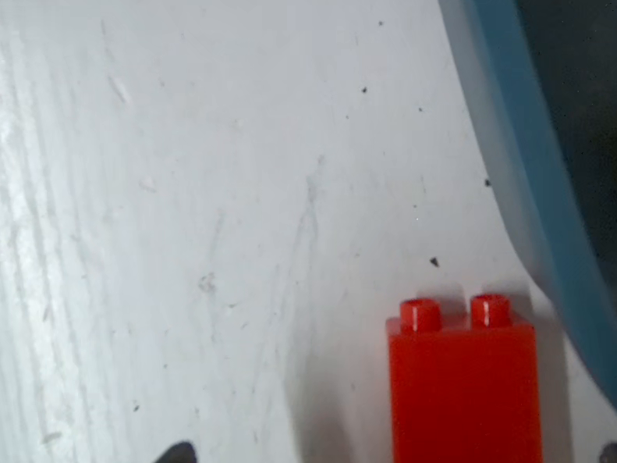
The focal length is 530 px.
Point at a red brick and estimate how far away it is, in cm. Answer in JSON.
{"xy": [466, 418], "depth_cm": 11.6}
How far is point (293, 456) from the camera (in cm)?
12.5
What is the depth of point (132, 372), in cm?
12.3
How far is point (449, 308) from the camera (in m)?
0.13
